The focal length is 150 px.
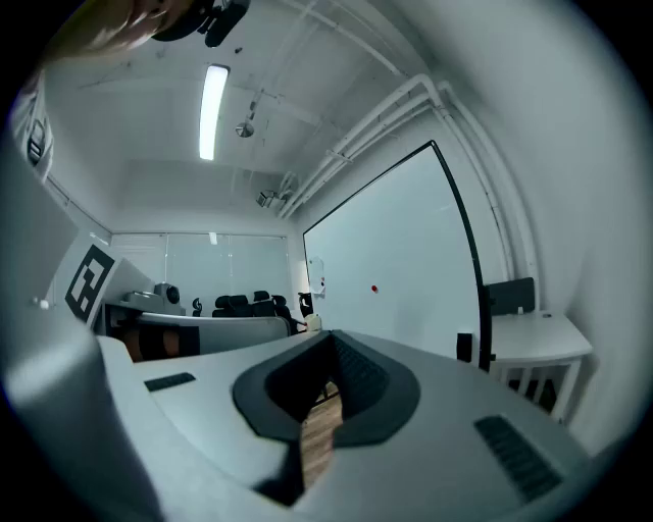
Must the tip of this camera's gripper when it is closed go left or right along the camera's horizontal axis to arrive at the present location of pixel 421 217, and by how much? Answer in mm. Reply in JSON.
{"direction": "right", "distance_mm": 361}

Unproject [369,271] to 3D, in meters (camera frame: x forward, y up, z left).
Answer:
(0.767, -0.065, -0.209)

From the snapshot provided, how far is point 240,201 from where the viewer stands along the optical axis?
9.396ft

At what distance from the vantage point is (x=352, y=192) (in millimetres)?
2087

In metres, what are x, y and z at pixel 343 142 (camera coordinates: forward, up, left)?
(1.495, 1.321, -0.164)

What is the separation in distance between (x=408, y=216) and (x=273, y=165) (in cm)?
310.6

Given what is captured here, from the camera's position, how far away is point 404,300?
0.607 metres

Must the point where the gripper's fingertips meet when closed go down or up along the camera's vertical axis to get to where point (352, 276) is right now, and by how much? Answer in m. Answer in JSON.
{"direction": "down", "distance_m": 0.050}

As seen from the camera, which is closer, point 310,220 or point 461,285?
point 461,285

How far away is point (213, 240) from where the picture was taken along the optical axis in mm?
2513

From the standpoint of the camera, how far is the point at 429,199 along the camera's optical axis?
49.3 cm

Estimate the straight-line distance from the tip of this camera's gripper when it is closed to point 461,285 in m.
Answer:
0.546

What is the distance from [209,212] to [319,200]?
7.125ft

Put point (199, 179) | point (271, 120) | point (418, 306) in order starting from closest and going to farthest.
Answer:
1. point (418, 306)
2. point (271, 120)
3. point (199, 179)

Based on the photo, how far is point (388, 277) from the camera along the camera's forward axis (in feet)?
2.212

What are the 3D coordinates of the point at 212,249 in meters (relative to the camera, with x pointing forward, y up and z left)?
(2.487, 0.182, 2.170)

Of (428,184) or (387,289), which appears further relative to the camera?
(387,289)

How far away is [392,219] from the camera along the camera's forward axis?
25.12 inches

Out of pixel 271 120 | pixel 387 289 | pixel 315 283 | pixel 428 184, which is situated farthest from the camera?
pixel 271 120

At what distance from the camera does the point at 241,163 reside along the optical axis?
8.180 feet

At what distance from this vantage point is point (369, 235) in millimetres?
751

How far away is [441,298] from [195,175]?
4.005 metres

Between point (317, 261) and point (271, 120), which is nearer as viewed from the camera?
point (317, 261)

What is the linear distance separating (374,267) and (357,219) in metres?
0.276

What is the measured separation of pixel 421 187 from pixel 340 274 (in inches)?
25.98

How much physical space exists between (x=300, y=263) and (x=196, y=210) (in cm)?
243.0

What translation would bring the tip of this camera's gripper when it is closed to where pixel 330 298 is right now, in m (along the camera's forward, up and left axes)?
(0.972, -0.227, -0.016)
